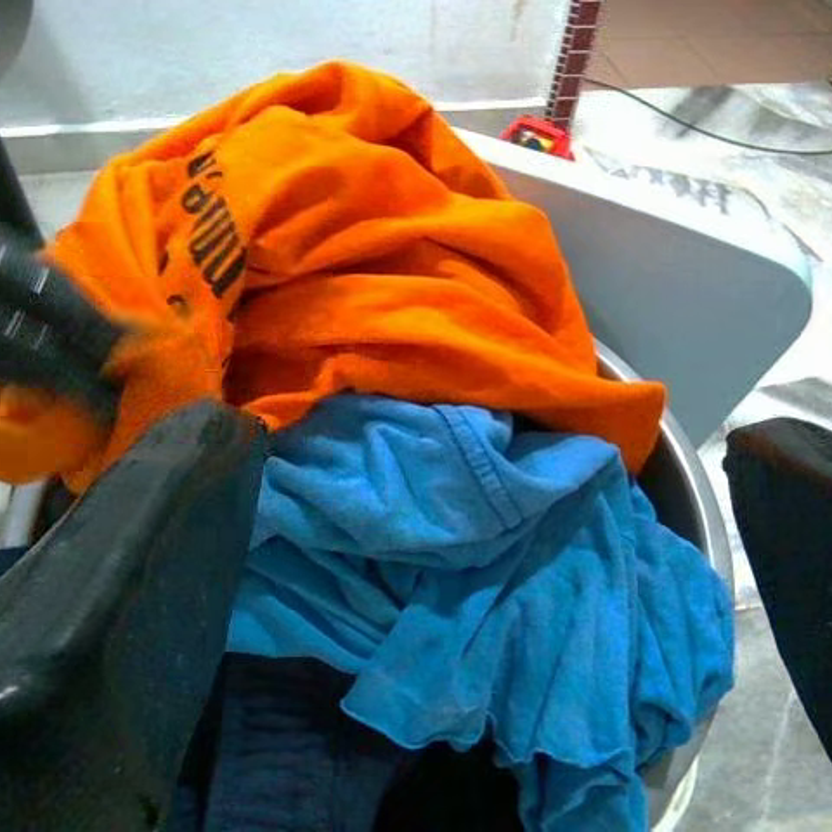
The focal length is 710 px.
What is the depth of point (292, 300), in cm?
24.7
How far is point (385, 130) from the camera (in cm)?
27.4
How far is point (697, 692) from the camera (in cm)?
27.0
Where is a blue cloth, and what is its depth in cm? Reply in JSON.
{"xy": [475, 564], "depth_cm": 24.4}
